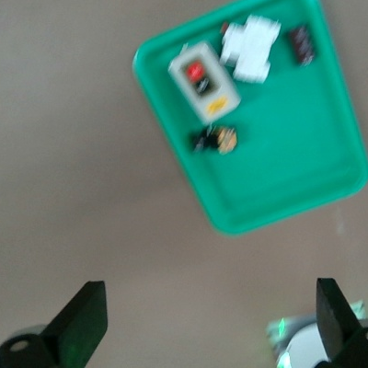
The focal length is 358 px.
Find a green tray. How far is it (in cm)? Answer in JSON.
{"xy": [306, 157], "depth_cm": 56.7}
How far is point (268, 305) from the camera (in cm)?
68.4
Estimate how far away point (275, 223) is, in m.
0.61
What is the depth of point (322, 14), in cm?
46.3
